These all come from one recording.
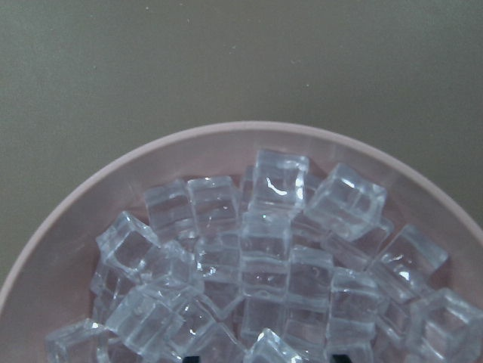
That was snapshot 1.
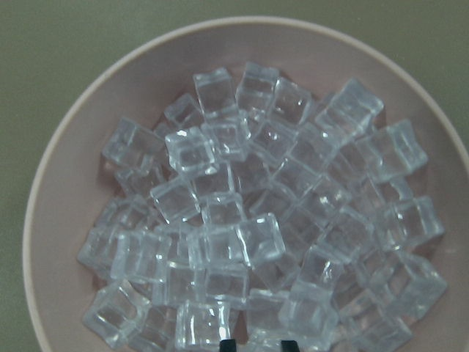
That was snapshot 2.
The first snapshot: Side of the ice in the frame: right.
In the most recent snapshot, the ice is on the left.
